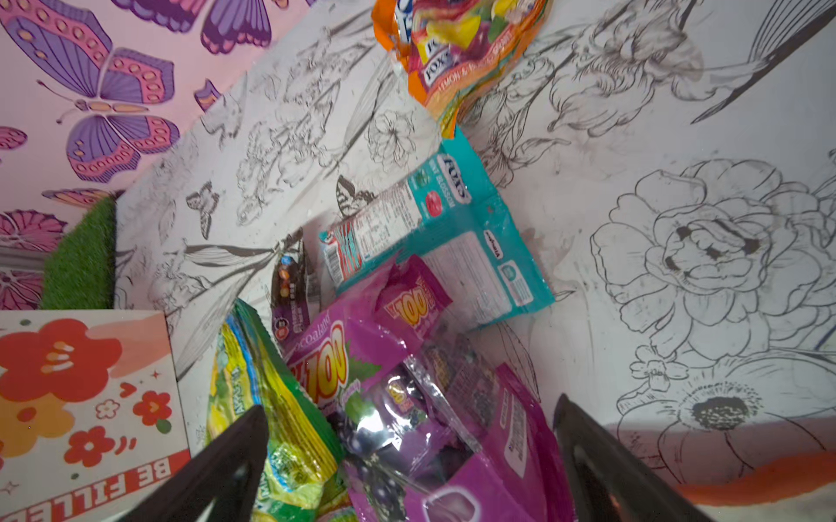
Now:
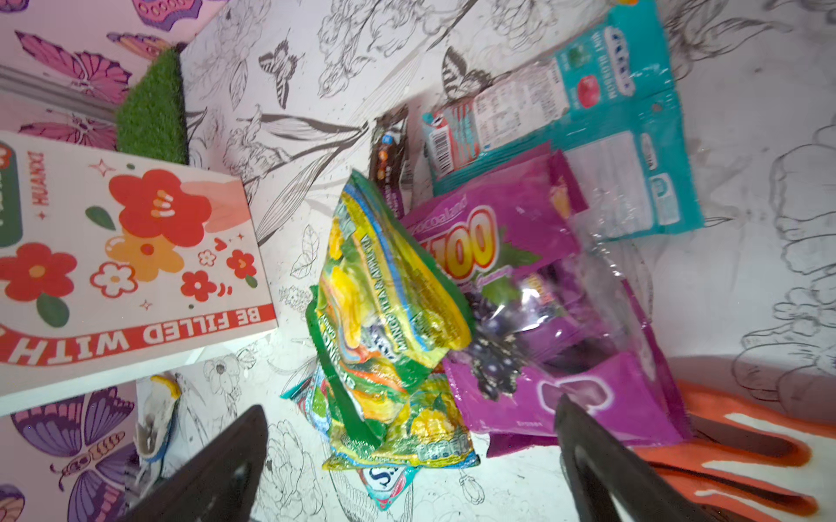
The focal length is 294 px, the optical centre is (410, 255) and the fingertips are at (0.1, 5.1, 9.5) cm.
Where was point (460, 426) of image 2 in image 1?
out of view
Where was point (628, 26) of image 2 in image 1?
[453, 153]
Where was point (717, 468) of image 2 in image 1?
out of view
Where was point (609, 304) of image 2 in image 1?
[462, 401]
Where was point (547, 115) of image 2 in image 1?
[408, 225]
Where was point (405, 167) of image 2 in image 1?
[309, 281]
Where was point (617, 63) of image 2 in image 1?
[452, 180]
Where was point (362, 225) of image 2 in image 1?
[234, 355]
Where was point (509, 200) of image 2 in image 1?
[352, 314]
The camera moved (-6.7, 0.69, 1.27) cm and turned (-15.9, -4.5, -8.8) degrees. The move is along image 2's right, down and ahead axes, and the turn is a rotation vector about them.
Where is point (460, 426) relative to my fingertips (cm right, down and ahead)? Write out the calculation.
Match in image 1: out of view, so can't triangulate
Depth: about 22.3 cm
Right of the camera: about 3.8 cm
Down from the camera: about 12.1 cm
From the fingertips = (right, down, depth) - fingertips = (3.8, 12.1, 22.3) - (0.1, 5.1, 9.5) = (3.7, 7.0, 12.8) cm
Is that point where the fingertips would close? no
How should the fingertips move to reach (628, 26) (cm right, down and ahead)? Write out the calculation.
Match in image 1: (453, 153)
Lens distortion: small
With the camera's turn undone = (453, 153) rotated by (15.9, 4.5, 8.8) degrees = (510, 58)
Parallax in x = 510 - 628 = -118 px
Pixels from centre = 510 - 410 = 100 px
Depth = (focal length * move right - pixels from centre * move ahead) / parallax = (294 * (-6.7) - 100 * 1.27) / (-118) = (-1969.8 - 127) / (-118) = -2096.8 / (-118) = 17.8 cm
Right of the camera: about 13.3 cm
Down from the camera: about -13.0 cm
From the fingertips = (right, down, depth) - fingertips = (13.3, -13.0, 17.8) - (0.1, 5.1, 9.5) = (13.2, -18.1, 8.3) cm
Is that point where the fingertips would close? no
